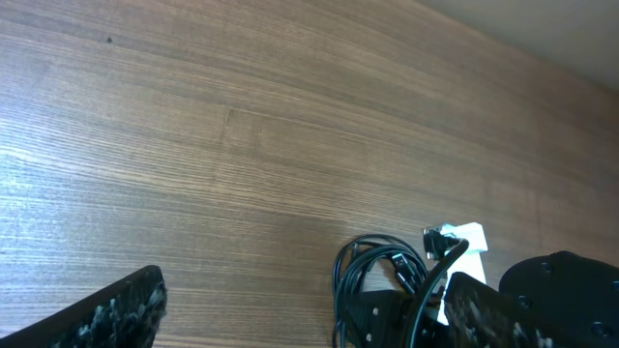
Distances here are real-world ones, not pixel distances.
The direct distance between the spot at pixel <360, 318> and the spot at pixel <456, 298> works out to 8.1 inches.
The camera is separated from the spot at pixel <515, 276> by 6.4 inches.
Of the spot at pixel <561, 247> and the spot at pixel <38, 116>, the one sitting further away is the spot at pixel <561, 247>.
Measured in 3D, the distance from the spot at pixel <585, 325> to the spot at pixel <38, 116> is 15.6 inches.
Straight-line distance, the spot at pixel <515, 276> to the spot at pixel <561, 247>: 16.7 inches.
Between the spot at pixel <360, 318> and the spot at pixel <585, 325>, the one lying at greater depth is the spot at pixel <360, 318>.
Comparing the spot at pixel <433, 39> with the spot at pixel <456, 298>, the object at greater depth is the spot at pixel <433, 39>.
